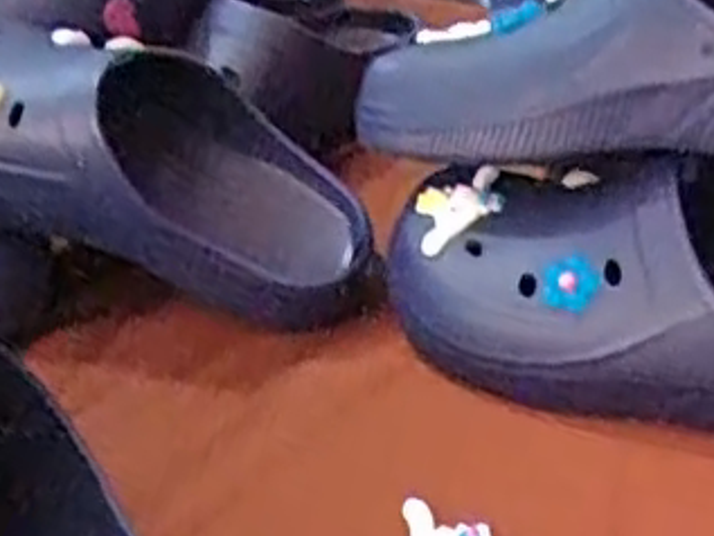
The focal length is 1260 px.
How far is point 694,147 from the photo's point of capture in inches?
20.50

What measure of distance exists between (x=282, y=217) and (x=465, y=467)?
17.5 centimetres

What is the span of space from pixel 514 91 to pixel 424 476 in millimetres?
178

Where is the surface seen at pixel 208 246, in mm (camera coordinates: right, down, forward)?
(-72, -10, 613)

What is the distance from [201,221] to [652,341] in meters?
0.222

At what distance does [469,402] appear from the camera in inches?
22.81

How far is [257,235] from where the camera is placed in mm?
626

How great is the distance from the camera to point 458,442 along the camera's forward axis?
1.812 feet

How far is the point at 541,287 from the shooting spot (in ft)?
1.825

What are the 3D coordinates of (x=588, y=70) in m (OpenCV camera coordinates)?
(0.099, -0.084, 0.539)

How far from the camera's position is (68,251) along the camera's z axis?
2.210 feet

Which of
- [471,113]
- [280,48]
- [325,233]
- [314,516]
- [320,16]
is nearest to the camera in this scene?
[314,516]

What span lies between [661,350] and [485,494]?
0.096 meters

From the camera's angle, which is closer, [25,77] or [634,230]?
[634,230]

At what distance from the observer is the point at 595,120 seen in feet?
1.765

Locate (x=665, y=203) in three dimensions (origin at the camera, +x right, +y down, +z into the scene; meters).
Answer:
(0.133, -0.028, 0.541)

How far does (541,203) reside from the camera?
601 millimetres

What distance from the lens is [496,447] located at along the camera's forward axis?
1.806ft

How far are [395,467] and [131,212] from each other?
18.2cm

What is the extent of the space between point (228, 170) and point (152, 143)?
4.6 cm

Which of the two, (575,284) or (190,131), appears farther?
(190,131)

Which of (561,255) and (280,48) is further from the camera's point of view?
(280,48)

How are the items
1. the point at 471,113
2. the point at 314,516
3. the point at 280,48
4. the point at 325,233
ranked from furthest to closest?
the point at 280,48 → the point at 325,233 → the point at 471,113 → the point at 314,516
